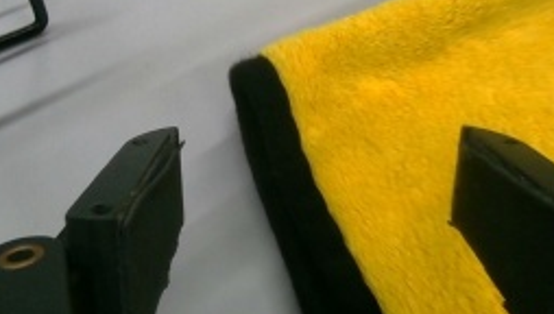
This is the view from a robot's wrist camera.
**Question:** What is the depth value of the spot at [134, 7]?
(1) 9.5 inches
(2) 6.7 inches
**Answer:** (2) 6.7 inches

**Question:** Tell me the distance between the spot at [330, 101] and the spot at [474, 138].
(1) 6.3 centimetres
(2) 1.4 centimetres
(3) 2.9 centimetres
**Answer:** (1) 6.3 centimetres

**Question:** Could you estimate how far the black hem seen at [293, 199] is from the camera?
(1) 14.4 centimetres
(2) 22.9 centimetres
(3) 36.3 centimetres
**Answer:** (1) 14.4 centimetres

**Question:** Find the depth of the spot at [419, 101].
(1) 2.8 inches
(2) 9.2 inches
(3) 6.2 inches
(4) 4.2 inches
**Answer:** (3) 6.2 inches

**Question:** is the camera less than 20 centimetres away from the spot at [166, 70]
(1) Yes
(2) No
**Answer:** (1) Yes

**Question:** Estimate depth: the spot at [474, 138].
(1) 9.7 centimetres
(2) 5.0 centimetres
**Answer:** (1) 9.7 centimetres

